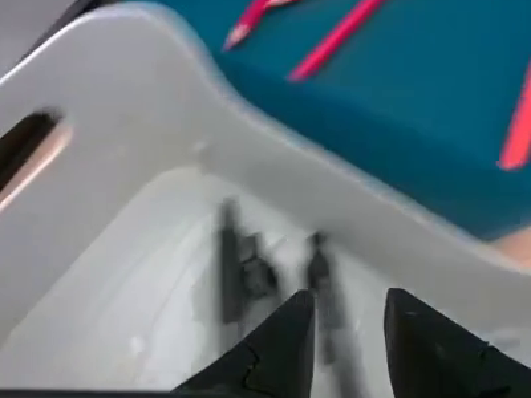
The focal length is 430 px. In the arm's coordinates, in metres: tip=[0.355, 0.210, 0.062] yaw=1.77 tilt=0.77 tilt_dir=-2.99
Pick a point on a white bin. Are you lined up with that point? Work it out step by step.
White bin: at (136, 203)
Where the gripper would land if it went straight down: (329, 351)
Offset right in the image ~ -0.085 m
Offset up in the image ~ 0.062 m
Image right, in the arm's axes = (cos(yaw), sin(yaw)) = (cos(1.77), sin(1.77)) = (-0.198, 0.980)
Image up, in the arm's axes = (-sin(yaw), cos(yaw)) = (-0.980, -0.198)
Move = offset right * image right + offset up * image up = -0.085 * (-0.198, 0.980) + 0.062 * (-0.980, -0.198) = (-0.044, -0.096) m
New position = tip + move = (0.355, 0.210) + (-0.044, -0.096) = (0.311, 0.114) m
Distance to move = sqrt((-0.044)**2 + (-0.096)**2) = 0.106 m
Lined up (within 0.02 m)? 0.106 >= 0.02, so no
